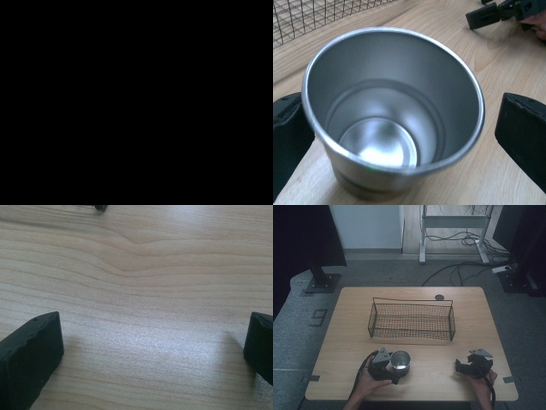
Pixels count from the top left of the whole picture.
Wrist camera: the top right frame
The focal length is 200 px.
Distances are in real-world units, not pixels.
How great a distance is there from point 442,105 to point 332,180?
0.09m

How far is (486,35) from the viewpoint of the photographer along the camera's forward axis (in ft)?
0.96

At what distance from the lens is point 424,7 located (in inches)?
12.00

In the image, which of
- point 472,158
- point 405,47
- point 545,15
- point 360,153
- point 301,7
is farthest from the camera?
point 545,15

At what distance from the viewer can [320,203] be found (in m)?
0.12

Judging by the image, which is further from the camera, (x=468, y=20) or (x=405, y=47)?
(x=468, y=20)

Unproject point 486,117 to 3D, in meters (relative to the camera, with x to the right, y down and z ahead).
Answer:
(0.075, 0.014, 0.202)

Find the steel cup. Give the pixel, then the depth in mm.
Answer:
(392, 112), 137 mm

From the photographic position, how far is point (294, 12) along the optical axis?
0.23 metres

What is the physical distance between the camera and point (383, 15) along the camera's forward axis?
0.27 meters

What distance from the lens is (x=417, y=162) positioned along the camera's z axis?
0.431ft

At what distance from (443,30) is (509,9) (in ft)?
0.27

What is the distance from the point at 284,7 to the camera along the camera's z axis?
0.755ft

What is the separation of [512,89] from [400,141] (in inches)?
6.40

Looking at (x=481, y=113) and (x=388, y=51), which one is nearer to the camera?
(x=481, y=113)

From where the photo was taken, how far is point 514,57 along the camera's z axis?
27.4 centimetres

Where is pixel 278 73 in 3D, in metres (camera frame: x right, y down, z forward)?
(-0.123, -0.027, 0.175)

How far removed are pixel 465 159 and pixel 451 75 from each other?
0.09 metres
